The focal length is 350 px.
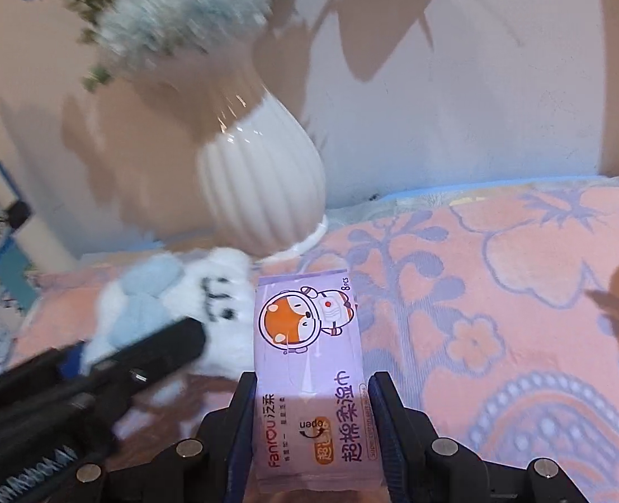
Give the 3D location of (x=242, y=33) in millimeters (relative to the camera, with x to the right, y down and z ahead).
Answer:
(-35, -117, 154)

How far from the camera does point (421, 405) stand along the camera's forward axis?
138mm

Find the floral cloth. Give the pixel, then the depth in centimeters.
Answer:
(532, 323), 14.8 centimeters

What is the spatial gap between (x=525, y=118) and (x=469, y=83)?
5.7 cm

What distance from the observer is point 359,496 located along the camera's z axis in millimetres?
115

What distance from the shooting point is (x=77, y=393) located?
0.081 meters

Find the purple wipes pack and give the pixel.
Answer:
[313,384]

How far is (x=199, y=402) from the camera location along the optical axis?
17.6cm

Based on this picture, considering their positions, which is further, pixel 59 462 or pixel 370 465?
pixel 370 465

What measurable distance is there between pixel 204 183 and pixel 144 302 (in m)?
0.108

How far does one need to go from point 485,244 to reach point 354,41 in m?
0.172

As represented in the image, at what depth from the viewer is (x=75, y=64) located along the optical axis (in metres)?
0.245

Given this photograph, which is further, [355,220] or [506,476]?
[355,220]

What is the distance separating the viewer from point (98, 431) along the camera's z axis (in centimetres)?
7.4

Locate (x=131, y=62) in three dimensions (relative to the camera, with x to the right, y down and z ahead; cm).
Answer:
(-9.9, -11.0, 15.4)

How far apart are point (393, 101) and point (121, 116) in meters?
0.251

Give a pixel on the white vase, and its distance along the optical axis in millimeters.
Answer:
(263, 188), 213 millimeters

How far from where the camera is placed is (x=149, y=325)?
0.415 feet

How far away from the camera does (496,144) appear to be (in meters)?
0.251

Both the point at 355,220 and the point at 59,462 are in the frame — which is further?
the point at 355,220
